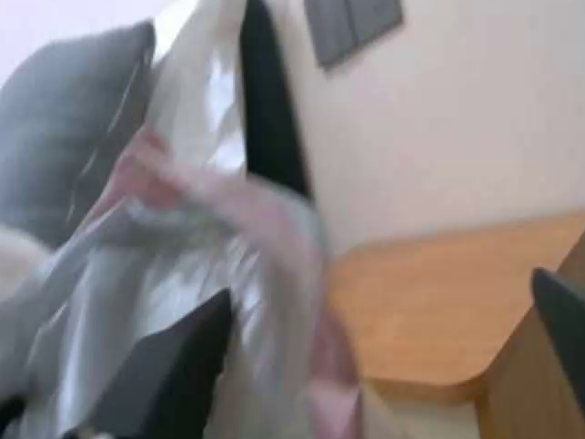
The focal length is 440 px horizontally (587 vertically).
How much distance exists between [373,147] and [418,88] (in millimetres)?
111

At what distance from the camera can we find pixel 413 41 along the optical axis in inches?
24.88

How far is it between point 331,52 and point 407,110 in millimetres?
154

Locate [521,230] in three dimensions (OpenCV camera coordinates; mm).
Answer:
(280, 10, 512)

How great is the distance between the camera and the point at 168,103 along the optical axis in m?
0.761

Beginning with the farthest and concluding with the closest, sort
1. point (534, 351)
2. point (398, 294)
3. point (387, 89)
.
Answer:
point (387, 89) → point (398, 294) → point (534, 351)

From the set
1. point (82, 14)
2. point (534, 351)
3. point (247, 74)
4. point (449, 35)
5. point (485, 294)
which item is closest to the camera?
point (534, 351)

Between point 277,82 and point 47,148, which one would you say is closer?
point 47,148

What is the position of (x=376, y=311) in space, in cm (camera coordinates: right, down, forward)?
(8.7, 7.2, 45.0)

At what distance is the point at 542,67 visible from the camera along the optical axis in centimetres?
51.1

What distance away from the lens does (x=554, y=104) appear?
1.665 ft

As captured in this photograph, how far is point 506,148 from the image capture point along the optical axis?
56.1 centimetres

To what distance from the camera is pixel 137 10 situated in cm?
114.0

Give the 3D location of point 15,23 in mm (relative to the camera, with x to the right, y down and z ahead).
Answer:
(-831, -441, 1483)

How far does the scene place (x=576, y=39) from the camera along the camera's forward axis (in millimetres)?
478

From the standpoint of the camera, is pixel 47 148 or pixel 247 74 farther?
pixel 247 74

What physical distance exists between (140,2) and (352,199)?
2.225ft

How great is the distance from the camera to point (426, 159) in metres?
0.654

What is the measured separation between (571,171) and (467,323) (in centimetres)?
28.0

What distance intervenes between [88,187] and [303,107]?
14.21 inches

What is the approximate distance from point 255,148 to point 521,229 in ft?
1.551

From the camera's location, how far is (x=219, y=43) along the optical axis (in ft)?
2.593

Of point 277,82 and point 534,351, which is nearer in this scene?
point 534,351
